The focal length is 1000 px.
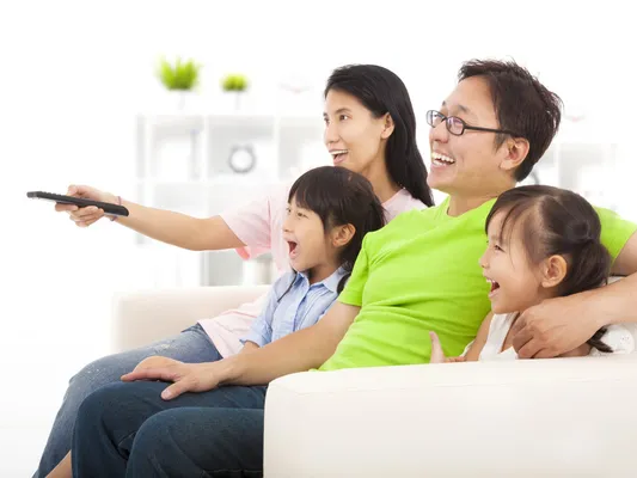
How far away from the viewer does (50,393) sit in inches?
189

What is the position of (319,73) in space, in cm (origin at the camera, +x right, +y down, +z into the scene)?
(1, -88, 534)

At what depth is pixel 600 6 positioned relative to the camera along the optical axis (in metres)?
5.50

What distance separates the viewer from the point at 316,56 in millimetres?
5344

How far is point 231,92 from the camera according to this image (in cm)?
490

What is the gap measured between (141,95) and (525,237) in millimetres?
4031

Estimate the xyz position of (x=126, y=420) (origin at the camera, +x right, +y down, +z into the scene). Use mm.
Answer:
(-327, 308, 1709)

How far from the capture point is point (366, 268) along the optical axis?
6.28ft

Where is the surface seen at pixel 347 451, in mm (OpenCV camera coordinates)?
(37, 272, 1289)

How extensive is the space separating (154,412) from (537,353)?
2.15 feet

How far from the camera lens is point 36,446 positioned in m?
3.76

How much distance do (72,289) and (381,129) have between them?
128 inches

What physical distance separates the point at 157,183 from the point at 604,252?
346cm

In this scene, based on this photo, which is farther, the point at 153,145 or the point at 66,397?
the point at 153,145

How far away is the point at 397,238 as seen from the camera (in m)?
1.90

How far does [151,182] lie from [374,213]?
2.85 m

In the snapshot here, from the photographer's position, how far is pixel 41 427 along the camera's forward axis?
417 cm

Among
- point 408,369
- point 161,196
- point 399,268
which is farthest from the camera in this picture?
point 161,196

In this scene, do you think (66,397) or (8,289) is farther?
(8,289)

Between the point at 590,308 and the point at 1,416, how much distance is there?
3.46 m

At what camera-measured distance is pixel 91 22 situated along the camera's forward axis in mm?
5341

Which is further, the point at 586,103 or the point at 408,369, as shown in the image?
the point at 586,103

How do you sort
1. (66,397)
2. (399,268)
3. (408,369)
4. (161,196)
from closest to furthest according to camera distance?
(408,369) < (399,268) < (66,397) < (161,196)
